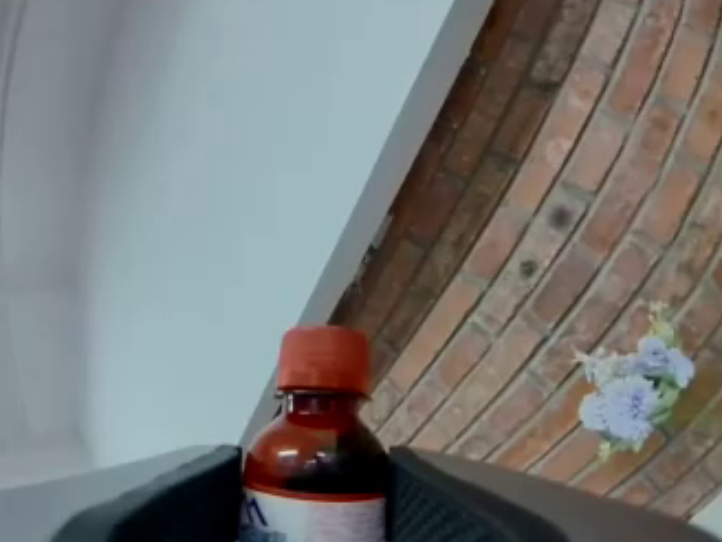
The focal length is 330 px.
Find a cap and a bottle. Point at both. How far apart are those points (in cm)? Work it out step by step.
Cap: pixel (322, 362), depth ≈ 9.2 cm
Bottle: pixel (313, 529), depth ≈ 7.7 cm
Offset across the image ≈ 4.3 cm
Depth offset = 9.2 − 7.7 = 1.5 cm
Distance = √(offset across the image² + depth offset²) = √(4.3² + 1.5²) = 4.6 cm
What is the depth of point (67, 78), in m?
1.290
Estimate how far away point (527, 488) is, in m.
0.060
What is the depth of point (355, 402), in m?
0.095
